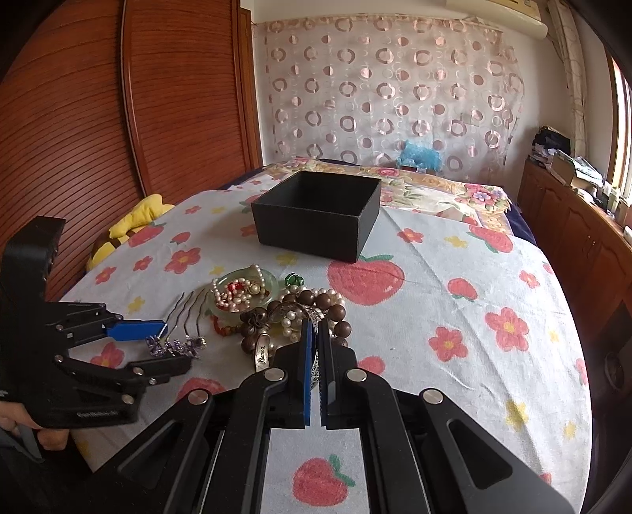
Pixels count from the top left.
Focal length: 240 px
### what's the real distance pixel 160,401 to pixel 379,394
6.8 inches

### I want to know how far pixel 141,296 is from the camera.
9.3 inches

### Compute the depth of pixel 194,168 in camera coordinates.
38.5 inches

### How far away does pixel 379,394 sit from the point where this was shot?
2.6 inches

